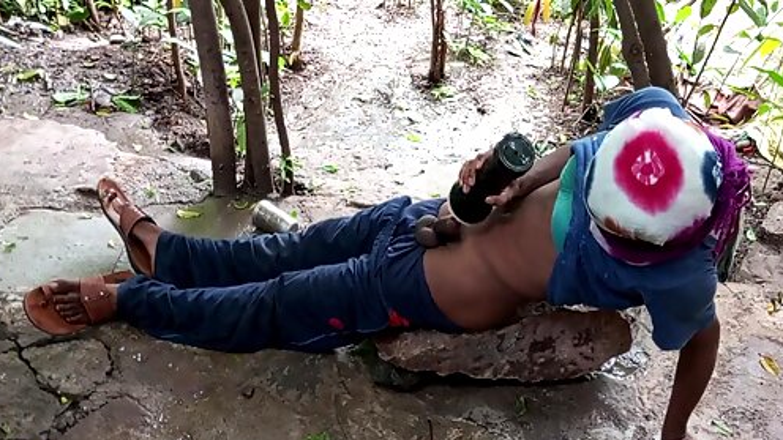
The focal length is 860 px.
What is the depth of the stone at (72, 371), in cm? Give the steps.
Endpoints: (35, 375), (111, 361)
True span ≈ 19.0 cm
Span in pixels = √((111 − 35)² + (375 − 361)²) = 77 px
Depth = focal length × true span ÷ span in pixels = 860 × 19.0 ÷ 77 = 212.2 cm
